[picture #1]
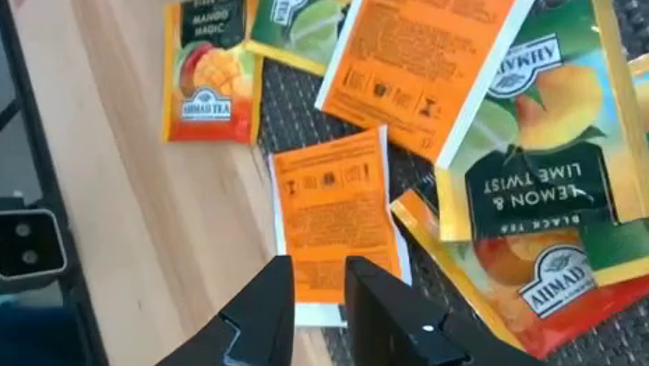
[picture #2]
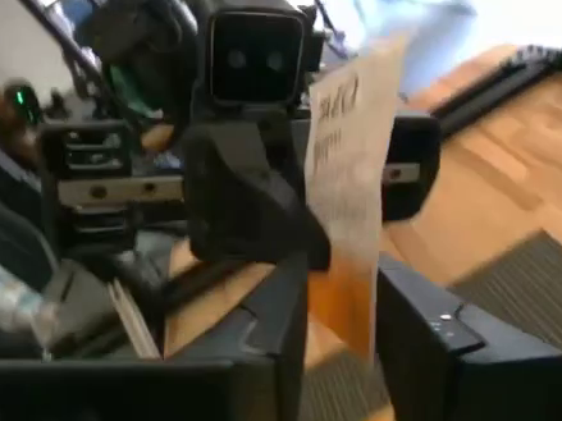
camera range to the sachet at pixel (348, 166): 4.2 in.
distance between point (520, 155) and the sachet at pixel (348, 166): 20.1 in.
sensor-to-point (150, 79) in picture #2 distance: 9.6 in.
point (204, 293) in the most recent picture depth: 27.0 in.
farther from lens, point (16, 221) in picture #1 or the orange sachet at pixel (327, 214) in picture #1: Point (16, 221) in picture #1.
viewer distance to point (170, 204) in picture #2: 7.7 in.
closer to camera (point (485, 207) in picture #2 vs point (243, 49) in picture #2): Point (243, 49) in picture #2.
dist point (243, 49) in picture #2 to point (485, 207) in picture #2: 15.9 in.
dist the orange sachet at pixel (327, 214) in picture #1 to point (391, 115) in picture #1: 1.9 in.
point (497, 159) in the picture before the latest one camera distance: 6.6 in.
